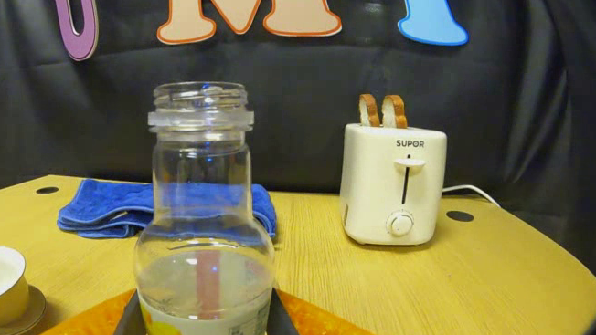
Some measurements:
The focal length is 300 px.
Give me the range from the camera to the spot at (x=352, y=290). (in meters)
Around 0.269 m
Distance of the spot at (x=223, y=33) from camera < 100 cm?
Yes
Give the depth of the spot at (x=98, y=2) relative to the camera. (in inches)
Around 17.7 in
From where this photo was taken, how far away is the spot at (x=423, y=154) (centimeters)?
Around 33.0 cm
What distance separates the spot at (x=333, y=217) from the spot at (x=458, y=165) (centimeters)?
Around 33.2 cm
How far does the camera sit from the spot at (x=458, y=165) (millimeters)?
Around 575 mm
